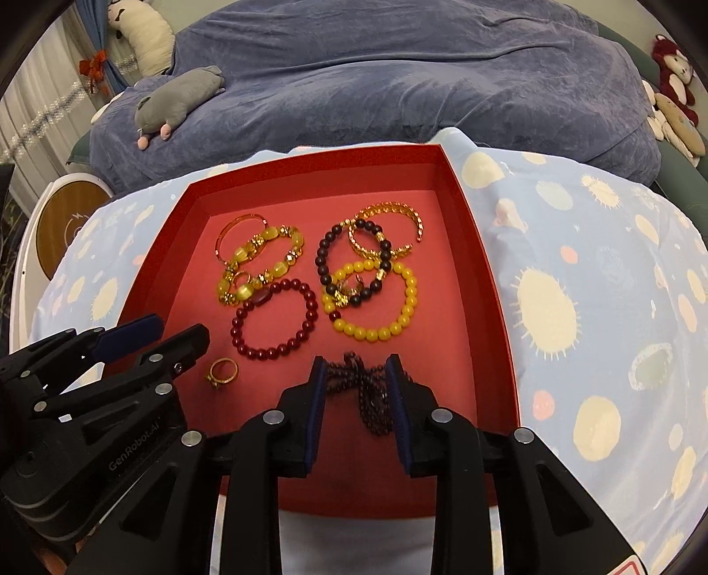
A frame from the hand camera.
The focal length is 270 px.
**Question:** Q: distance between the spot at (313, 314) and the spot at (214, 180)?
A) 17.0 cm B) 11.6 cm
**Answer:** A) 17.0 cm

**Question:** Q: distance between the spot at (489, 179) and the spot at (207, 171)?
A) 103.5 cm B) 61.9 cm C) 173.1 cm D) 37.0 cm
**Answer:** D) 37.0 cm

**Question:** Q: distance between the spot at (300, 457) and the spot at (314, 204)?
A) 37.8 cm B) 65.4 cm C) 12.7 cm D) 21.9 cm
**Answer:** D) 21.9 cm

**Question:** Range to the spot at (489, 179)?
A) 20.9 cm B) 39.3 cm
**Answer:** A) 20.9 cm

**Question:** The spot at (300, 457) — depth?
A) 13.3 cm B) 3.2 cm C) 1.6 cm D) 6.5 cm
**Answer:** D) 6.5 cm

